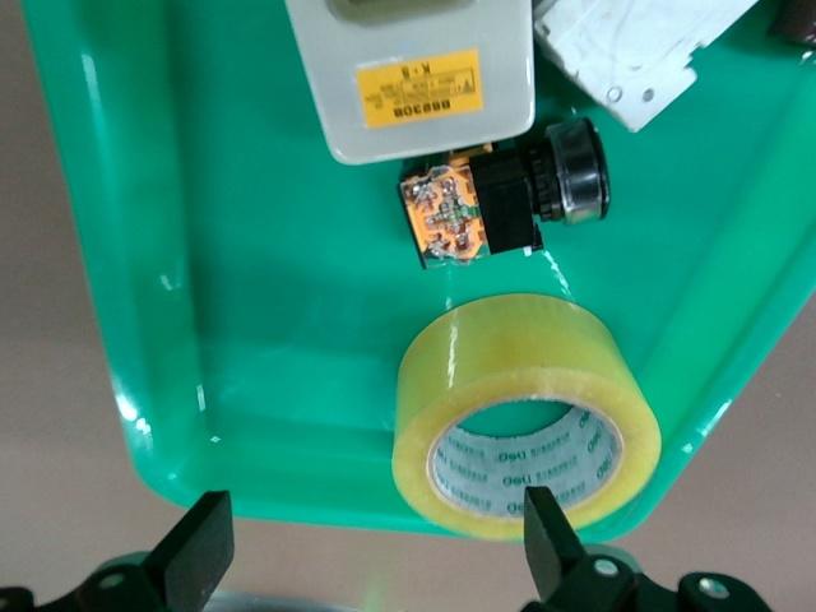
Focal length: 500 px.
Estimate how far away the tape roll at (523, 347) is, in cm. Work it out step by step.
Physical size ≈ 10.1 cm
Edge pixels: (397, 416), (653, 416)
Size in the image = 653 − 397 = 256 px
Distance from the camera = focal length × physical size ÷ size in the image = 500 × 10.1 ÷ 256 = 19.7 cm
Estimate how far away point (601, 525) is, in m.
0.271
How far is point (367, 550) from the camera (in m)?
0.335
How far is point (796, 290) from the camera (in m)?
0.182
